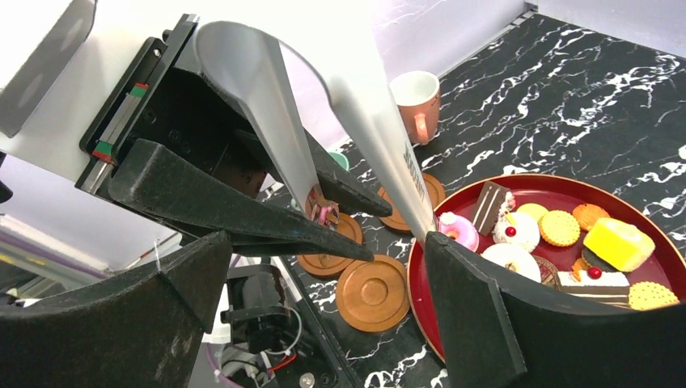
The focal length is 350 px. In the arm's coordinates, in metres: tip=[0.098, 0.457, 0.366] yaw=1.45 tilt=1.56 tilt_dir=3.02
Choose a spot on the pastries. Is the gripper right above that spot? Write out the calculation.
Pastries: at (558, 229)
Going straight down, the gripper lands at: (325, 238)
Error right in the image ≈ 0.192 m
Error up in the image ≈ 0.166 m
Image right, in the arm's axes = (cos(yaw), sin(yaw)) = (cos(1.45), sin(1.45)) = (0.121, 0.993)
Image up, in the arm's axes = (-sin(yaw), cos(yaw)) = (-0.993, 0.121)
Move = error right × image right + error up × image up = 0.192 × (0.121, 0.993) + 0.166 × (-0.993, 0.121) = (-0.142, 0.211) m
Goal = tip + move = (0.098, 0.457) + (-0.142, 0.211) = (-0.044, 0.668) m
Distance to move = √((-0.142)² + 0.211²) = 0.254 m
Lined up (within 0.02 m)? 0.254 ≥ 0.02, so no
